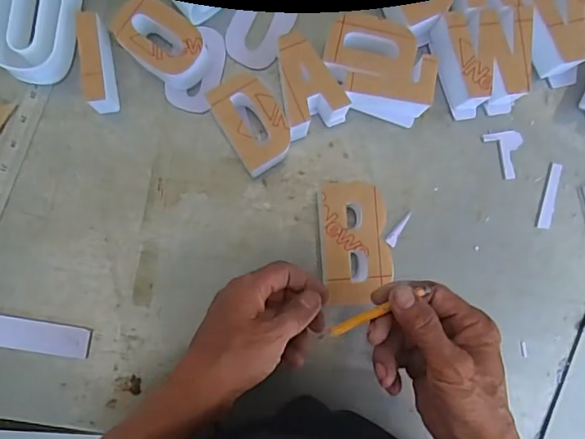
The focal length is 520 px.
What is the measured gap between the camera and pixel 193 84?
506mm

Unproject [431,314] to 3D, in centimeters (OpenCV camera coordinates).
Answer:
(9.8, 6.8, 36.7)

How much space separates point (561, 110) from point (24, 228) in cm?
54.7

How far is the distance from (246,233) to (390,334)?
18.3cm

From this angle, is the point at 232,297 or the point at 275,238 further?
the point at 275,238

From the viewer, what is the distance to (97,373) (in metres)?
0.489

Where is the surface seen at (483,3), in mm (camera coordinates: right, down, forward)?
(180, -203, 486)

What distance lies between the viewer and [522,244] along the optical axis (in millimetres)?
514

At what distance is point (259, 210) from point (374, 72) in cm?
16.9

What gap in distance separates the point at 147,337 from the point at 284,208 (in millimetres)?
179

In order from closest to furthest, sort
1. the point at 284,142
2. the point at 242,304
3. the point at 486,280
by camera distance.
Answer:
the point at 242,304 < the point at 284,142 < the point at 486,280

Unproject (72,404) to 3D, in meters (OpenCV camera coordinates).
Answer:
(-0.207, 0.174, 0.486)

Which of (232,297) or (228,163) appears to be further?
(228,163)

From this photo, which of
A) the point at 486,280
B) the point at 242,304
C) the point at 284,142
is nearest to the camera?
the point at 242,304

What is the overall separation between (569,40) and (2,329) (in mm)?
598

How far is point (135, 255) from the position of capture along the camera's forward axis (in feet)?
1.628

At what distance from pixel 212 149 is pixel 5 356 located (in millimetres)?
277

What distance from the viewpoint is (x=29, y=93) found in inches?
19.72

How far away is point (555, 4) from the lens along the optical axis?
1.609ft

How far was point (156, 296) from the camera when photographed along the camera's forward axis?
495 millimetres

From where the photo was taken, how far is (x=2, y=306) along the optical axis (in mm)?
488

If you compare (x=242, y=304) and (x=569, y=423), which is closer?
(x=242, y=304)

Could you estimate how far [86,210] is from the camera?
496 millimetres
